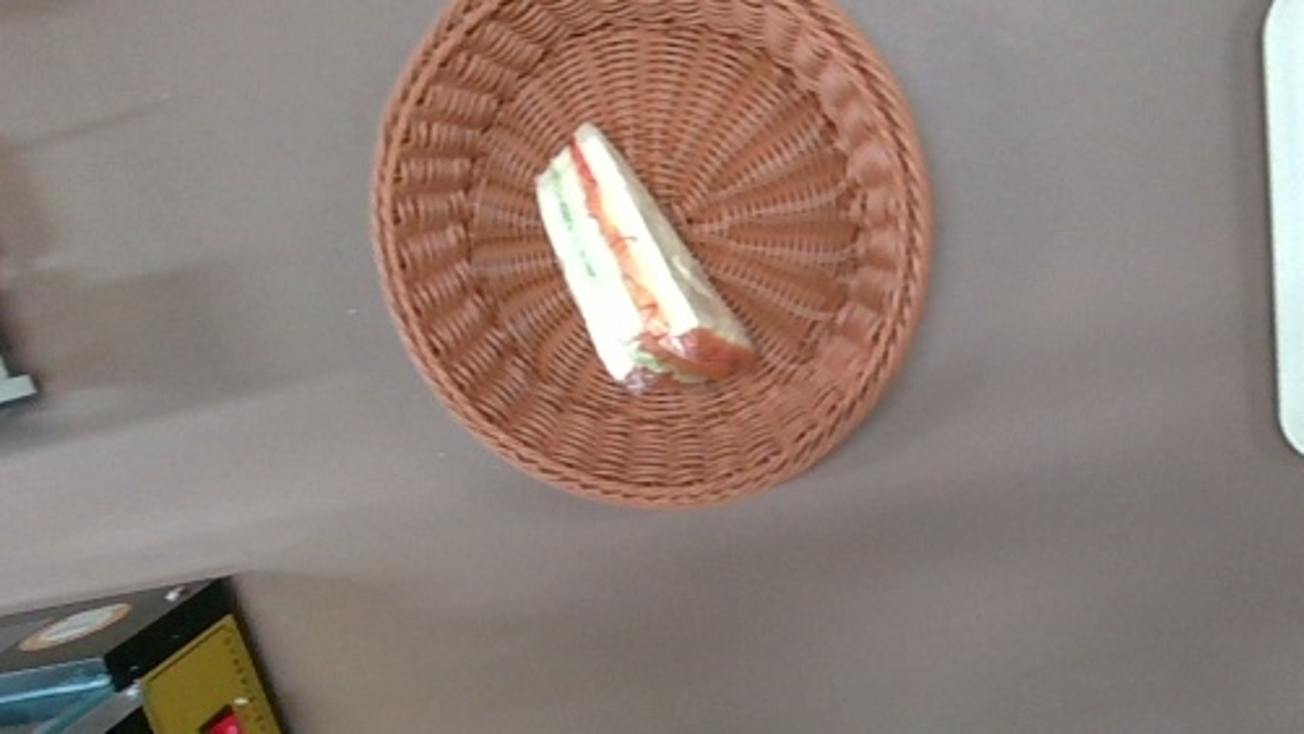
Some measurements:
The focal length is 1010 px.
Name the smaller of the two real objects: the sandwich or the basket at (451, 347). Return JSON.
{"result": "sandwich"}
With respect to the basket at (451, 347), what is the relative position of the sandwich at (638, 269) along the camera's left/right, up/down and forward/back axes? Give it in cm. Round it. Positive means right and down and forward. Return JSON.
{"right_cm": 12, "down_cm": -3, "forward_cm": -8}
